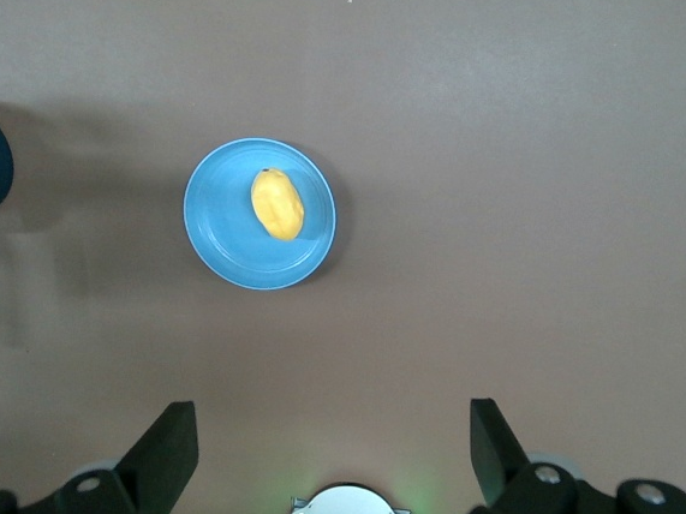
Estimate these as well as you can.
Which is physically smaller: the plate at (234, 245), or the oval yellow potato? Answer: The oval yellow potato.
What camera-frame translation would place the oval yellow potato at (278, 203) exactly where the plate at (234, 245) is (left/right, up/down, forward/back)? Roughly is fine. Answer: Left: 7cm, down: 5cm, forward: 8cm.
